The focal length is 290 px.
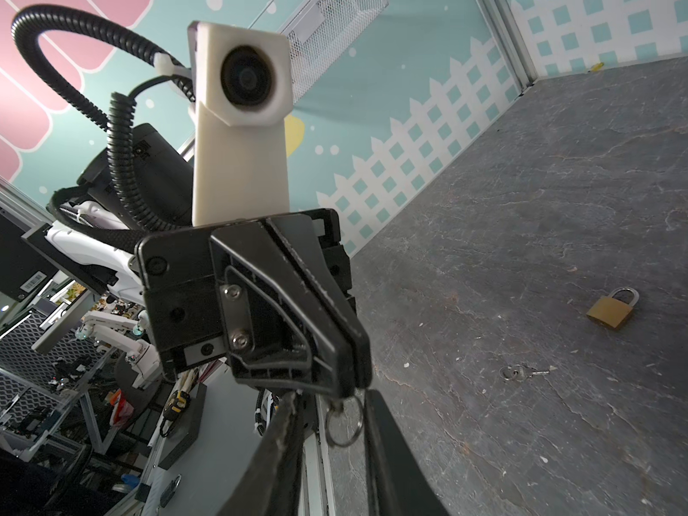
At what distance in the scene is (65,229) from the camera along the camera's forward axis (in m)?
0.333

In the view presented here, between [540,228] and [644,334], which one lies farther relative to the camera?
[540,228]

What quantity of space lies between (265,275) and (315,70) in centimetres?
50.9

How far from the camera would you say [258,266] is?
100mm

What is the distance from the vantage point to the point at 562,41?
1.906ft

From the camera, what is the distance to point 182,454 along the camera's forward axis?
0.654m

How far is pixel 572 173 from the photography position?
41.6 cm

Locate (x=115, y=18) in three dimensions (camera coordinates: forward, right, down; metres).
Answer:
(0.516, -0.434, -0.426)

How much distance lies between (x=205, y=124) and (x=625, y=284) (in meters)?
0.382

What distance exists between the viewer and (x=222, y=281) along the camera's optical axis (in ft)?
0.394

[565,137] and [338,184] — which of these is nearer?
[565,137]

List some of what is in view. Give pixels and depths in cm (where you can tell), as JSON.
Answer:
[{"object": "brass padlock", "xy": [611, 313], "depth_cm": 27.7}, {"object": "key", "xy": [336, 403]}]

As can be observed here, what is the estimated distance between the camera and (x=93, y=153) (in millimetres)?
589

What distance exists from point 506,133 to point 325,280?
646 mm

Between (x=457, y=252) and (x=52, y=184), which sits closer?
(x=457, y=252)

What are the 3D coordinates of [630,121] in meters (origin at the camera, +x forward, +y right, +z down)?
(0.406, 0.392, -0.176)

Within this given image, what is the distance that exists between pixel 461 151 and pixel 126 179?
0.770 meters

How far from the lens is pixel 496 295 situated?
0.380 m
